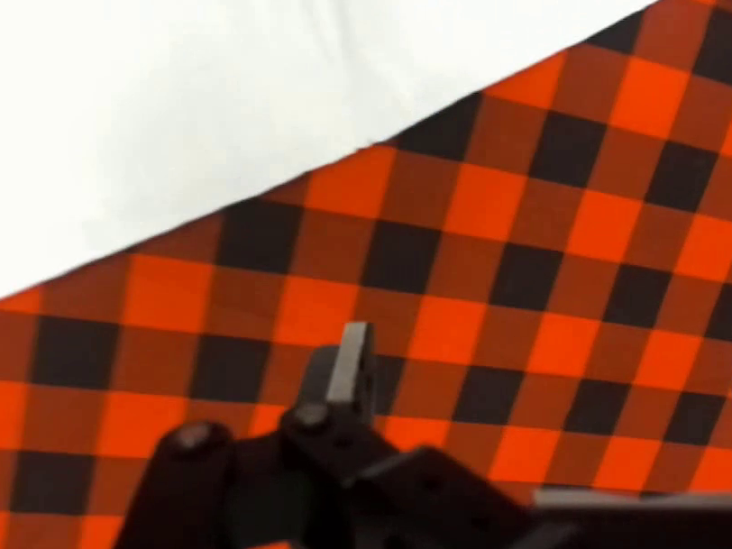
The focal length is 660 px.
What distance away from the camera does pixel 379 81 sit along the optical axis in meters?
0.35

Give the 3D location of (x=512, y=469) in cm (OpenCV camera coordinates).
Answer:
(9.9, 13.1, 43.7)

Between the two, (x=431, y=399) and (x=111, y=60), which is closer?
(x=111, y=60)

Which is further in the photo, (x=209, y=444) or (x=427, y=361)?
(x=427, y=361)

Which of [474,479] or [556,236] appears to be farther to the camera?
[556,236]

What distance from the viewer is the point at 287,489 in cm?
11.3

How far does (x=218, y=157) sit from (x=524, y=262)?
0.604 feet

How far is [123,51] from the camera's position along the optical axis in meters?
0.33

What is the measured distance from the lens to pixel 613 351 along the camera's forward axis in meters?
0.42

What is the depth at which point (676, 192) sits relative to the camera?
39.4 cm

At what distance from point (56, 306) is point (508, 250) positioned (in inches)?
9.80

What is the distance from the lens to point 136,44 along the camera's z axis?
0.33m

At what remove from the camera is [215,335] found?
378 mm

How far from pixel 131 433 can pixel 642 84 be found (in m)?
0.35

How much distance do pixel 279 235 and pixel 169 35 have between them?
0.11 meters

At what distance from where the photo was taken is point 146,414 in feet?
1.27

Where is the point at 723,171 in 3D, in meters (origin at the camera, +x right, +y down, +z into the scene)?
(0.224, -0.064, 0.395)

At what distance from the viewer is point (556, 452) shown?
0.44 meters

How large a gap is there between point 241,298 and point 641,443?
0.955ft

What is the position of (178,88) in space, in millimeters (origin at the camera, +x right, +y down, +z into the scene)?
(-91, -92, 336)

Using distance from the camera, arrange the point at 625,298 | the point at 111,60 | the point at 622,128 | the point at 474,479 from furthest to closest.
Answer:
1. the point at 625,298
2. the point at 622,128
3. the point at 111,60
4. the point at 474,479

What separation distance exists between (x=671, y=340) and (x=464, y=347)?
145 millimetres

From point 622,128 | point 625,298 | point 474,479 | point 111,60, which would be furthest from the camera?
point 625,298
